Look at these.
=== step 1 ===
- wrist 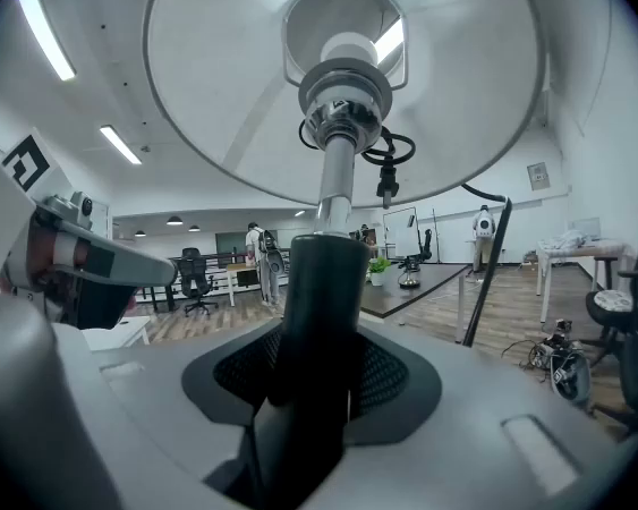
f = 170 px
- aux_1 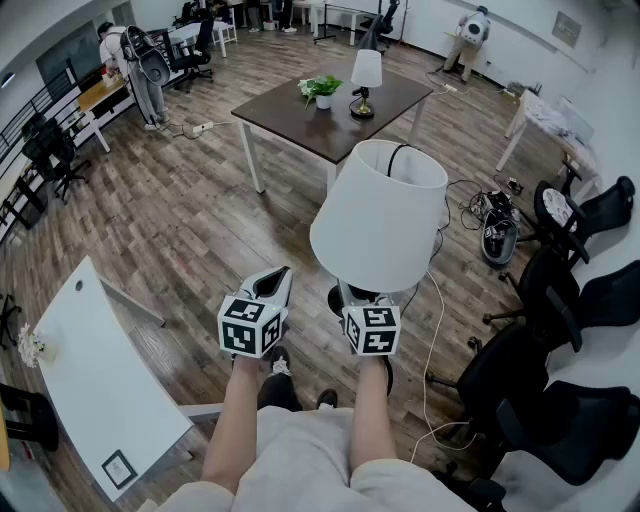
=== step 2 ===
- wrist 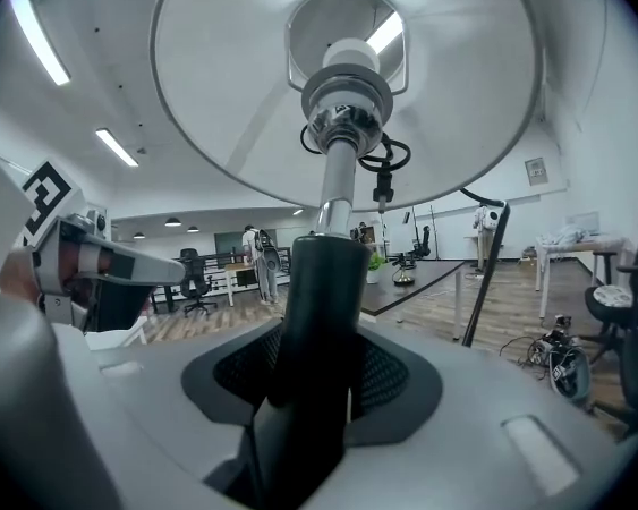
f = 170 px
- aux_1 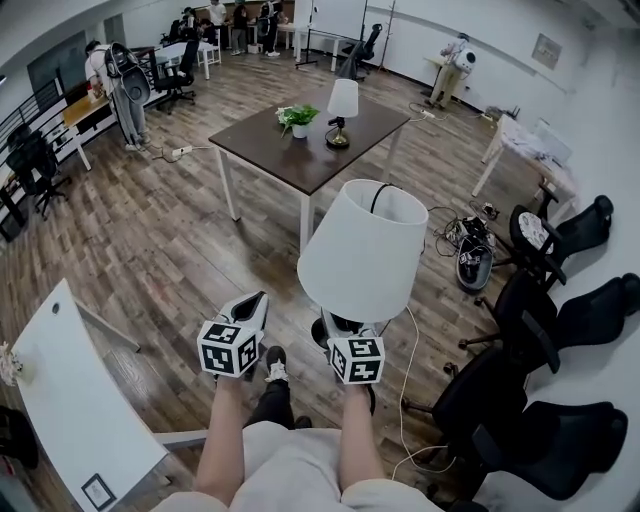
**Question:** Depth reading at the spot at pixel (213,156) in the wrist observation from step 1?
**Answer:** 0.12 meters

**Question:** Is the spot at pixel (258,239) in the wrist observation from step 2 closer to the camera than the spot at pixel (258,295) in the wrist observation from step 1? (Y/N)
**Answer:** Y

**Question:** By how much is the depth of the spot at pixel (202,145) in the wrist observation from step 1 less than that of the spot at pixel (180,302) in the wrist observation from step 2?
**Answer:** 2.97 meters

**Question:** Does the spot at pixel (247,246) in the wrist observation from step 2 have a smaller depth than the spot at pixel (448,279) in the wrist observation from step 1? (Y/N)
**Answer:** N

